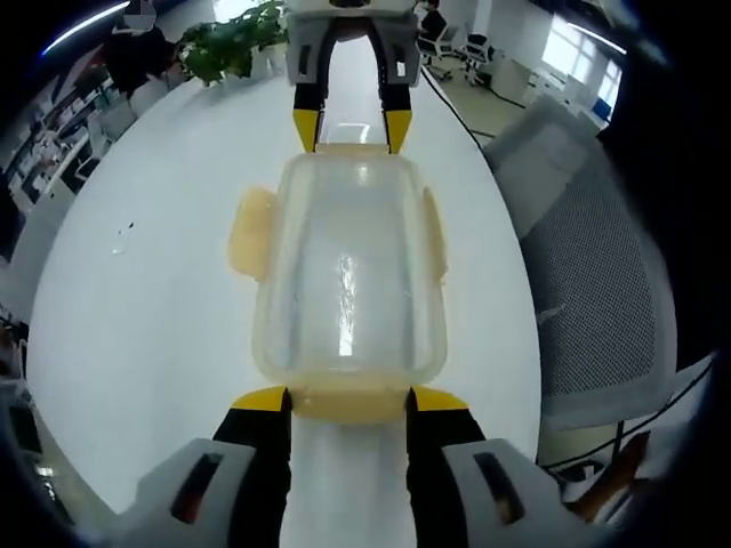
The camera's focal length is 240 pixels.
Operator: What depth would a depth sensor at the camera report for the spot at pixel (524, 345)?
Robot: 199 mm
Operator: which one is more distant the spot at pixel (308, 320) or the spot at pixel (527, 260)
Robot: the spot at pixel (527, 260)
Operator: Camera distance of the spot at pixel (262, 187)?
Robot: 281 mm
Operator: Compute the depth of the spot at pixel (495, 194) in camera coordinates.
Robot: 289 mm
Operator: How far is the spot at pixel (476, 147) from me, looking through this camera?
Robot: 341 mm
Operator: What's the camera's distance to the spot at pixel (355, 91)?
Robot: 423 mm
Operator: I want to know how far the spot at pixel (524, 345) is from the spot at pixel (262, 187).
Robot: 359 mm
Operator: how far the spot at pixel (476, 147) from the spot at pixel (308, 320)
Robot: 386 mm
